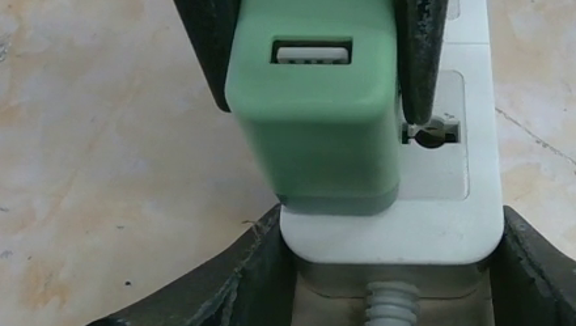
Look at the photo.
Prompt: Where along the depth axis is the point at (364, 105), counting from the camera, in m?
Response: around 0.083 m

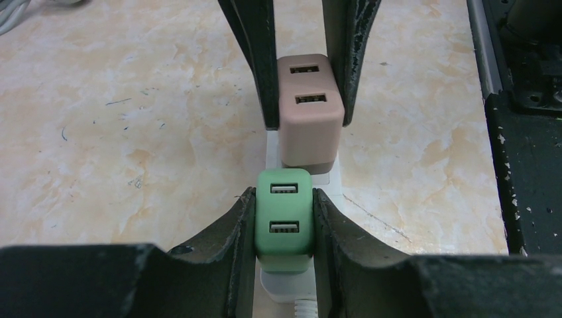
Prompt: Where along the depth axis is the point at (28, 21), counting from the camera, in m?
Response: around 0.371 m

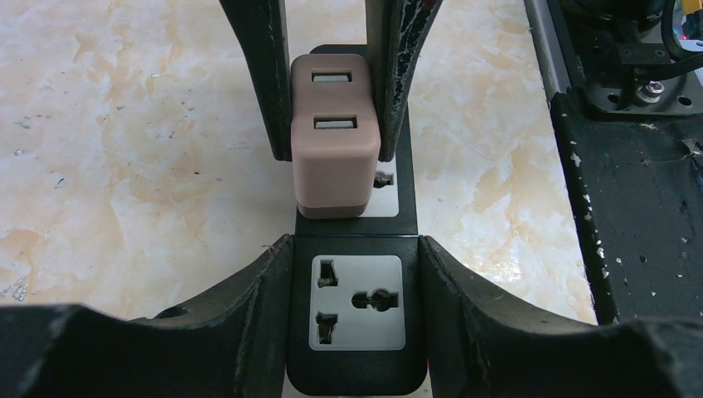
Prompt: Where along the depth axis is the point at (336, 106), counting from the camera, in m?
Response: around 0.105 m

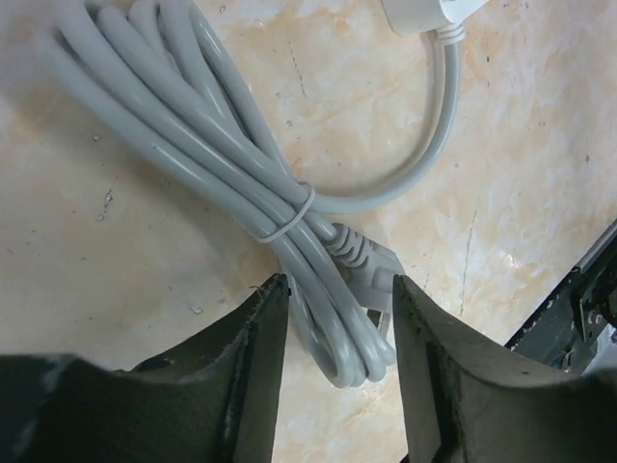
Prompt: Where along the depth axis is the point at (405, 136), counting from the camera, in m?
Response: around 0.206 m

